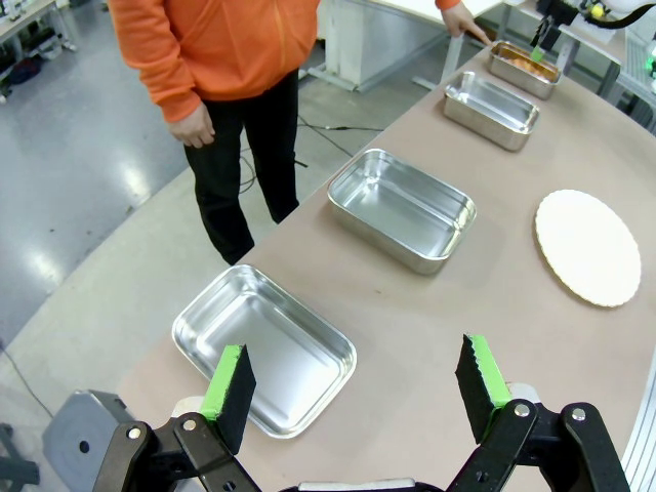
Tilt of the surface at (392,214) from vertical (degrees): 89 degrees
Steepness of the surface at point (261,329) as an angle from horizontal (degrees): 1 degree
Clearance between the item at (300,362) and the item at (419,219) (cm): 12.5 centimeters
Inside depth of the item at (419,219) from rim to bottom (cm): 4.9 centimeters
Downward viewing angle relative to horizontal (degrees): 57 degrees
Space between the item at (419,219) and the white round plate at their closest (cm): 12.0 centimeters
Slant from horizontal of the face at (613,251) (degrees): 3 degrees
